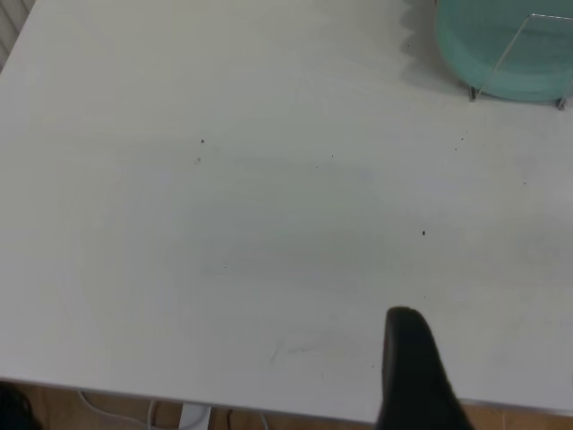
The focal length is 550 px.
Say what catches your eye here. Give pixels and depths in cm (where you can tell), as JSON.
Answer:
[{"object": "plate", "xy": [474, 46], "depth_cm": 52.9}, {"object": "rack wire", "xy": [503, 53]}]

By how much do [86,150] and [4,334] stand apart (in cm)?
17.3

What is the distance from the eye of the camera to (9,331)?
1.397ft

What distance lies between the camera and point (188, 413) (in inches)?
41.33

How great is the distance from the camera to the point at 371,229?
466mm

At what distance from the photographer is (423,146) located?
50.5 cm

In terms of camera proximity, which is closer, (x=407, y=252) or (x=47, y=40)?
(x=407, y=252)

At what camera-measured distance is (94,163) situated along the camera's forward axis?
49.7cm

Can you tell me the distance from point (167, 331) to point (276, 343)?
0.085 metres

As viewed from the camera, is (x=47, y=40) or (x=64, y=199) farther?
(x=47, y=40)

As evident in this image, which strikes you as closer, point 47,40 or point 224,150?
point 224,150

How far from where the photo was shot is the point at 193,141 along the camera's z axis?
0.508 metres

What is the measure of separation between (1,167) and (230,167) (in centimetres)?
20.4

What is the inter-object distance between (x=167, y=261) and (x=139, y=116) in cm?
15.4

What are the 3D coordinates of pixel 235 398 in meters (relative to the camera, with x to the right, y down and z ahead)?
(-0.042, 0.130, 0.403)

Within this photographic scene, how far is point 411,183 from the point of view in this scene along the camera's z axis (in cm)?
48.7

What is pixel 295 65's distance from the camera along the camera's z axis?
550 mm

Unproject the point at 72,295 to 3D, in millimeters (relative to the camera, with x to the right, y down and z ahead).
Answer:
(-175, 59, 439)
